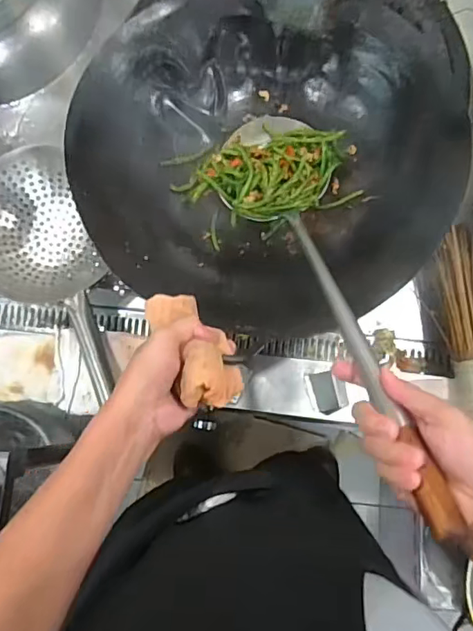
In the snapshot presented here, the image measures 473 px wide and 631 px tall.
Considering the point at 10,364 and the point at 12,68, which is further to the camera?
the point at 12,68

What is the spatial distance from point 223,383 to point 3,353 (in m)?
0.402

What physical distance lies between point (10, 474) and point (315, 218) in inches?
20.76

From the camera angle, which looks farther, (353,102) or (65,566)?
(353,102)

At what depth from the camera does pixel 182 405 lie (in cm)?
47.5

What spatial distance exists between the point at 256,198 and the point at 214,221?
6.1cm

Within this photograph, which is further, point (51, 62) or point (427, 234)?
point (51, 62)

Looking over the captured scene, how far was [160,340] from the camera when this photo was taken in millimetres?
468

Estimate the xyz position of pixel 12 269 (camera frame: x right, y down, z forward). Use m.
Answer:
(-0.331, -0.068, 0.778)

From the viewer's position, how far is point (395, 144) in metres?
0.637

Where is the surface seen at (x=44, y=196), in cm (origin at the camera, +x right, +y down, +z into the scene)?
(-29.3, -18.1, 80.2)

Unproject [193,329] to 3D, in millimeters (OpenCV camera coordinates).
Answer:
(-40, 13, 487)

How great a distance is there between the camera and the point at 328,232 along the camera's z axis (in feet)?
2.128

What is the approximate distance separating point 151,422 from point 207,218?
0.970 ft

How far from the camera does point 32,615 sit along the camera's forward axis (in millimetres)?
368

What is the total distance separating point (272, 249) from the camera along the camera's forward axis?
2.147ft

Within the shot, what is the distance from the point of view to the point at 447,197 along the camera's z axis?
1.869ft

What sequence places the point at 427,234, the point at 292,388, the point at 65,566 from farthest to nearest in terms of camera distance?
the point at 292,388, the point at 427,234, the point at 65,566

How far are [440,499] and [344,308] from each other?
0.629 feet

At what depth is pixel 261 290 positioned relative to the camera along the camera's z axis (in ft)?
2.197

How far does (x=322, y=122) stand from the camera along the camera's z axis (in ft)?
2.275

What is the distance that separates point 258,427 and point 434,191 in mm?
1010

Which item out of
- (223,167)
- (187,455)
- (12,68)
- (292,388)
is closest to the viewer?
(223,167)
